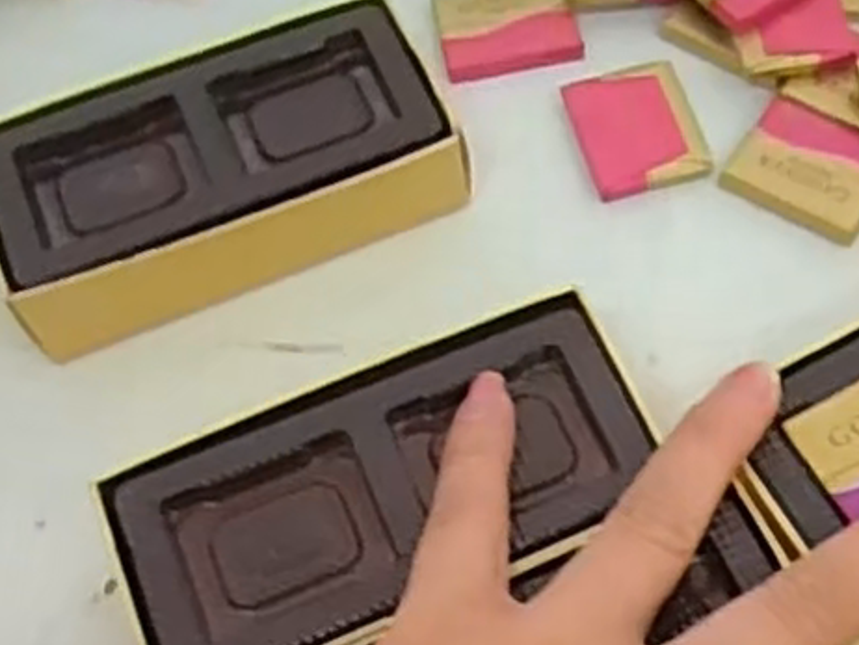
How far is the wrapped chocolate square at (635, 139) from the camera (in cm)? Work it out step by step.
Edge pixels: (615, 71), (654, 189)
True size ≈ 3.4 cm
Size in the image = √((654 − 615)² + (189 − 71)²) = 124 px
Focal length ≈ 1310 px
Depth = focal length × true size / size in the image = 1310 × 3.4 / 124 = 35.9 cm
